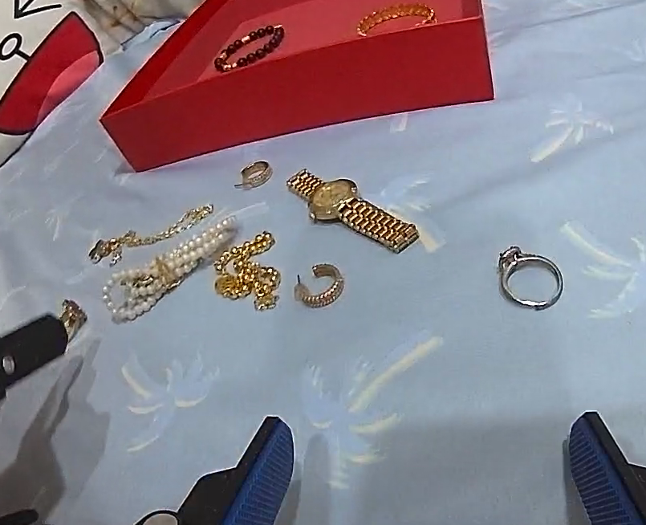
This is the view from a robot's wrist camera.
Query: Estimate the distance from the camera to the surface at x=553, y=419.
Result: approx. 11.9 centimetres
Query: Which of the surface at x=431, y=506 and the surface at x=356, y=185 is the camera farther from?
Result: the surface at x=356, y=185
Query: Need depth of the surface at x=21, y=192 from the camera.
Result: approx. 42.2 centimetres
